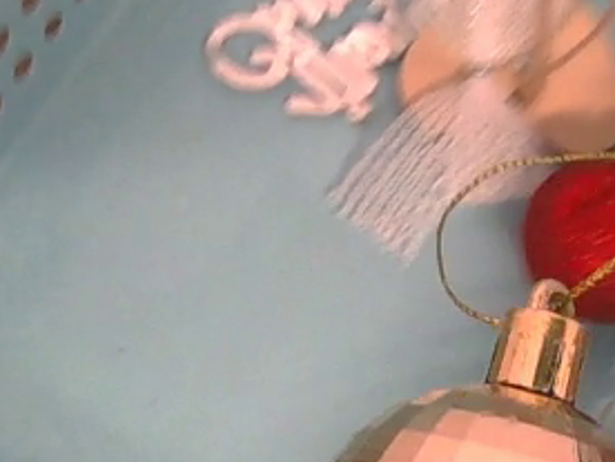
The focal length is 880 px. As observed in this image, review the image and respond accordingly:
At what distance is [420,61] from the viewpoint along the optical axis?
0.273 m

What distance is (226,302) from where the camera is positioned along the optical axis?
0.273 metres

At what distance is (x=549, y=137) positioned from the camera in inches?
10.71

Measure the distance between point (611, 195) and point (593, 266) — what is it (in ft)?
0.069

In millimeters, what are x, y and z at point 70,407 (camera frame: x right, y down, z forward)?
(-67, 51, 268)

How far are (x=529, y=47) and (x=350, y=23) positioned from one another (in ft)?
0.190

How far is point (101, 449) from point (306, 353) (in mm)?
64

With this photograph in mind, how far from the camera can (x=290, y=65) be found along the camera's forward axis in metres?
0.282

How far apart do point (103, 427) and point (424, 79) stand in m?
0.141

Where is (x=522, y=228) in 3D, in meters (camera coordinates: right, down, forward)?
(0.064, -0.001, 0.256)

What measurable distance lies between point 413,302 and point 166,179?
85mm

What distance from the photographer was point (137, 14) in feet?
0.964

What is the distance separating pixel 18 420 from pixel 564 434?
0.705ft

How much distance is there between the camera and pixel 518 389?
0.092 meters

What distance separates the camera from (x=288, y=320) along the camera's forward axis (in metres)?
0.271

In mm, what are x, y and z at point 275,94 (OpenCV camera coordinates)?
(-10, -43, 285)

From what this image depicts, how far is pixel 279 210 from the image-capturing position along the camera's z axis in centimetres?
27.8

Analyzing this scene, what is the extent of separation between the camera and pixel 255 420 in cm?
26.5
